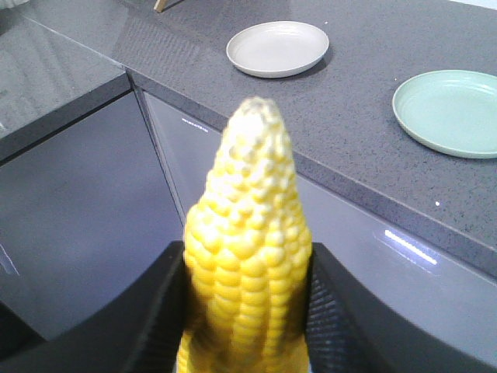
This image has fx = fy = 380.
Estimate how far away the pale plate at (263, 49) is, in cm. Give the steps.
Real size ≈ 19.5 cm
Edges: (226, 49), (326, 49)
Apparent size = 326 - 226 = 100 px
Distance from the camera = focal length · real size / apparent size = 380 · 19.5 / 100 = 74.1 cm
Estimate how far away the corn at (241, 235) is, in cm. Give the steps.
Real size ≈ 3.6 cm
Edges: (184, 234), (311, 237)
Apparent size = √((311 - 184)² + (237 - 234)²) = 127 px
Distance from the camera = focal length · real size / apparent size = 380 · 3.6 / 127 = 10.8 cm
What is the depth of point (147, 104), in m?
0.865
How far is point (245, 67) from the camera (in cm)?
71.7
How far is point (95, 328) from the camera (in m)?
0.071
